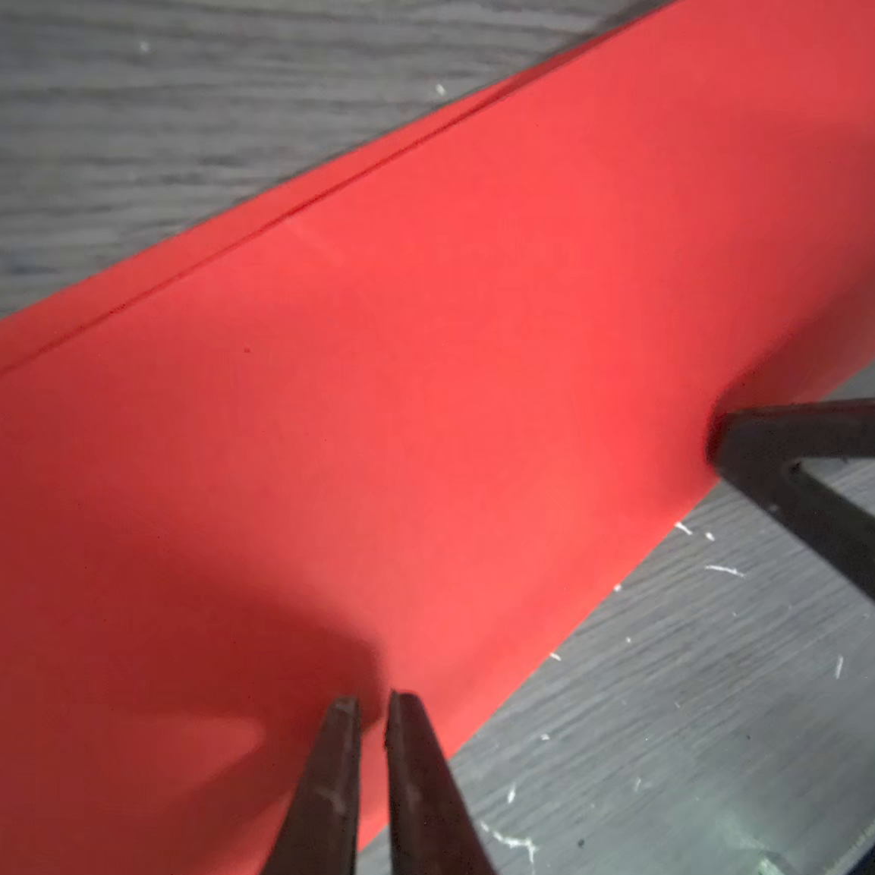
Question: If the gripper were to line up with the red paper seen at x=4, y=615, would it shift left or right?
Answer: Left

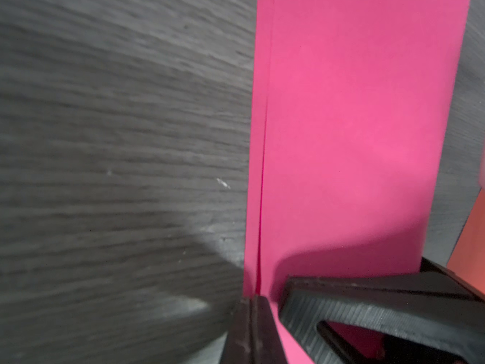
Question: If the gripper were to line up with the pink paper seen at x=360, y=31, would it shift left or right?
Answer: Right

